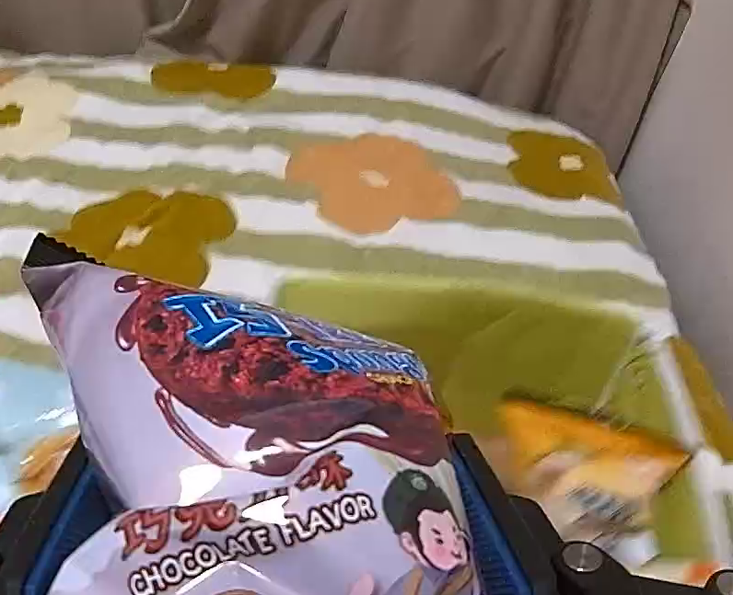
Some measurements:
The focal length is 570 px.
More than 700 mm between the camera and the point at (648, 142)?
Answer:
Yes.
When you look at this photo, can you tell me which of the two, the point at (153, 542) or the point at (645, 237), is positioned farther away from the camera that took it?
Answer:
The point at (645, 237).
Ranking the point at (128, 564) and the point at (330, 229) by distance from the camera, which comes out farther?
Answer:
The point at (330, 229).
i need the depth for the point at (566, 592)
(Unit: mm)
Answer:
74 mm.
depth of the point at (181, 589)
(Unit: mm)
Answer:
63 mm.
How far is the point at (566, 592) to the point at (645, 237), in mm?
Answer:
1279 mm.
